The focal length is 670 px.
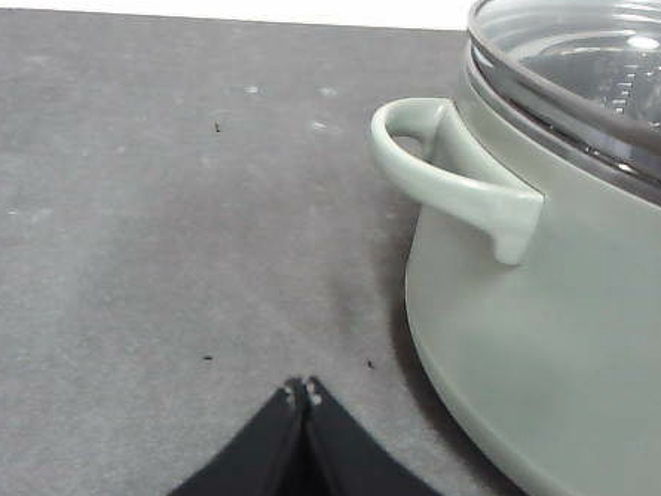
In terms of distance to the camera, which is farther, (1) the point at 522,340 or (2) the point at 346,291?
(2) the point at 346,291

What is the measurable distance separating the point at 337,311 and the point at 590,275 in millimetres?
165

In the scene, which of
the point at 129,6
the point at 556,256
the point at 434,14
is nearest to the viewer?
the point at 556,256

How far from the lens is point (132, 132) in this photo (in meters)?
0.482

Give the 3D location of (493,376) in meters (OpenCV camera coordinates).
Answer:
(0.056, 0.044, 0.232)

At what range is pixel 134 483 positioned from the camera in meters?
0.245

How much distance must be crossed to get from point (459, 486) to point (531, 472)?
0.036 m

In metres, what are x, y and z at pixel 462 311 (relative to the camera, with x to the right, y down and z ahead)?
(0.046, 0.022, 0.237)

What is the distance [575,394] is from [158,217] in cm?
26.3

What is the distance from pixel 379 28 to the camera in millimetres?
743

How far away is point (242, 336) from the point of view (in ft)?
1.036

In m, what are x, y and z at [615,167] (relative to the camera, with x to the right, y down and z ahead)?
(0.074, -0.021, 0.179)

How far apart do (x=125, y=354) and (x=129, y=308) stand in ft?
0.107

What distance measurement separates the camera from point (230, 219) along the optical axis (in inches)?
15.75

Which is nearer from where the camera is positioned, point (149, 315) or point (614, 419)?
point (614, 419)

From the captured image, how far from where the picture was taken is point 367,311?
34.0 centimetres

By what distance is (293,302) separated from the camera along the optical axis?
13.40 inches

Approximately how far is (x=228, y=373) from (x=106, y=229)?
133mm

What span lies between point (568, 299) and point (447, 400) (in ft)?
0.261

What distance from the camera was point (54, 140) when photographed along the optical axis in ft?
1.515

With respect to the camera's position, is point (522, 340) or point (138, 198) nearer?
point (522, 340)

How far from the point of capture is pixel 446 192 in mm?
199

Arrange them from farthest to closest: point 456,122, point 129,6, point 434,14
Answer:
point 434,14 > point 129,6 > point 456,122
